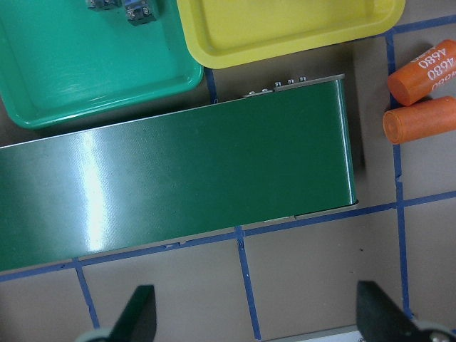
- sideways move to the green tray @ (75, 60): 209 mm left
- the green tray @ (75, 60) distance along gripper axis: 279 mm
